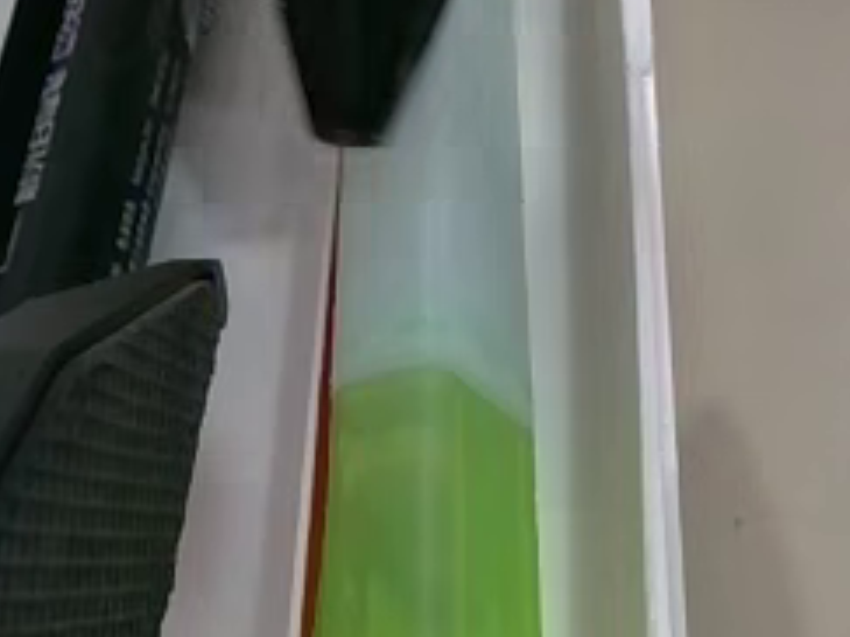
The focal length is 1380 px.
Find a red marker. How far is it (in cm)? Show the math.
Location: (92, 75)
Edges: (58, 62), (180, 94)
Size in the image = √((180 - 58)² + (94 - 62)²) = 126 px
Real size ≈ 1.4 cm
Depth = focal length · real size / size in the image = 1380 · 1.4 / 126 = 15.3 cm
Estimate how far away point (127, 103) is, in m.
0.154
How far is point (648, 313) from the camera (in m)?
0.141
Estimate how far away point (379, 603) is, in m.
0.124
